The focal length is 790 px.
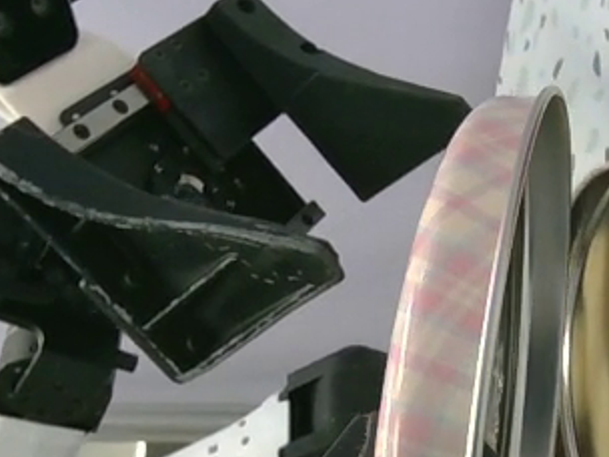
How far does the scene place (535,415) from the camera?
0.192 m

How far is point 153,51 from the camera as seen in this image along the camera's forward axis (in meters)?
0.325

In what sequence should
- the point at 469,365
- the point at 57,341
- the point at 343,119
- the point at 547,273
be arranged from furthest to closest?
the point at 57,341, the point at 343,119, the point at 547,273, the point at 469,365

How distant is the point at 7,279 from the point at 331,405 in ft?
0.669

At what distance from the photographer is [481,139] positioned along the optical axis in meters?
0.116

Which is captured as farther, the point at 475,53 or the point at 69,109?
the point at 475,53

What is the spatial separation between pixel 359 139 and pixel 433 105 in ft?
0.133

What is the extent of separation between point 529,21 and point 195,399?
0.527 meters

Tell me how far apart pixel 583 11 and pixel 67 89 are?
289 mm

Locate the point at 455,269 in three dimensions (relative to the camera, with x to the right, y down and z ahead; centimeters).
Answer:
(1.9, 0.5, 9.8)

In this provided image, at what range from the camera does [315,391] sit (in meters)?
0.498

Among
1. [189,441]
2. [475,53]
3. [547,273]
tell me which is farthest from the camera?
[189,441]

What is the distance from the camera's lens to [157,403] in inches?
33.48

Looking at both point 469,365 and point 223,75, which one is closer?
point 469,365

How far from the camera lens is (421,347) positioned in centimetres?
9.4

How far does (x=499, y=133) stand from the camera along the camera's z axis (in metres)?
0.117

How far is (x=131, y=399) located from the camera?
2.777 ft

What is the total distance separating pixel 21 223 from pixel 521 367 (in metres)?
0.242

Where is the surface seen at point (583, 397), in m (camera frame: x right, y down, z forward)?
(0.111, 0.067, 0.299)

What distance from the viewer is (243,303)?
259 millimetres

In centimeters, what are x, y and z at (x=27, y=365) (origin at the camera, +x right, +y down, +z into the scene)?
(-13.4, 6.8, 40.0)

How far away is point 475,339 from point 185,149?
0.818 ft

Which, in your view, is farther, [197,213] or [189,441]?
[189,441]
